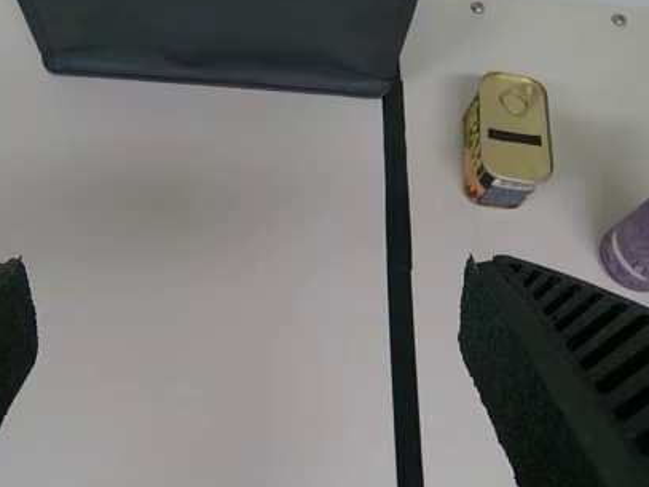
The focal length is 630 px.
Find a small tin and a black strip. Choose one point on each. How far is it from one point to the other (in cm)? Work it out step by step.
Small tin: pixel (509, 160), depth ≈ 47.2 cm
Black strip: pixel (396, 173), depth ≈ 51.3 cm
Gap in the image plane ≈ 7.9 cm
Depth gap = 51.3 - 47.2 = 4.1 cm
Distance = sqrt(gap in the image plane^2 + depth gap^2) = sqrt(7.9^2 + 4.1^2) = 8.9 cm
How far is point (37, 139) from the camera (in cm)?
50.1
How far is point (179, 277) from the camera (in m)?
0.46
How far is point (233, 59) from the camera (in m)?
0.52
